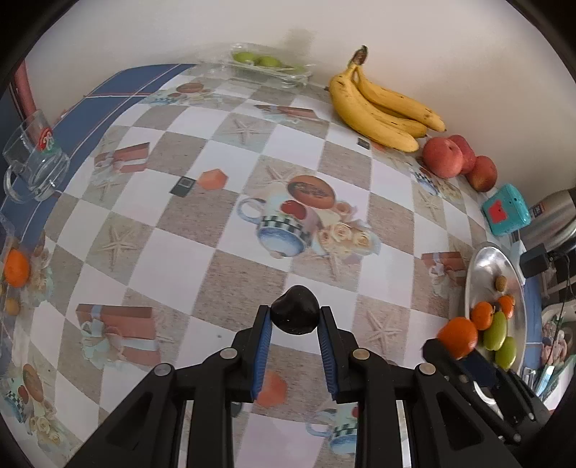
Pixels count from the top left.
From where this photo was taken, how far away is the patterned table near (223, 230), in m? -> ~0.193 m
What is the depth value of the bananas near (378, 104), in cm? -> ~29.0 cm
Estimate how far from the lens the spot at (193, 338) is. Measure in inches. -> ~6.1 in
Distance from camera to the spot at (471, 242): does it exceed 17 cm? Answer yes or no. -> yes
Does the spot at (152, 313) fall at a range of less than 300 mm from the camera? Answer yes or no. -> yes
